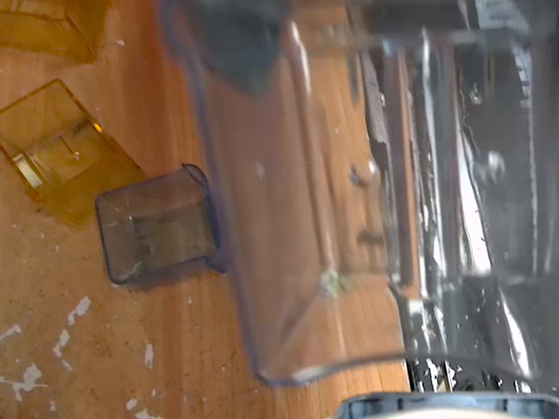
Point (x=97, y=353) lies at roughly 30.5 cm from the camera.
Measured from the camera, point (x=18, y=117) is 36.0 cm away.
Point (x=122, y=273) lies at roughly 30.9 cm from the camera.
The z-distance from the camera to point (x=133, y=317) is 30.9 cm.
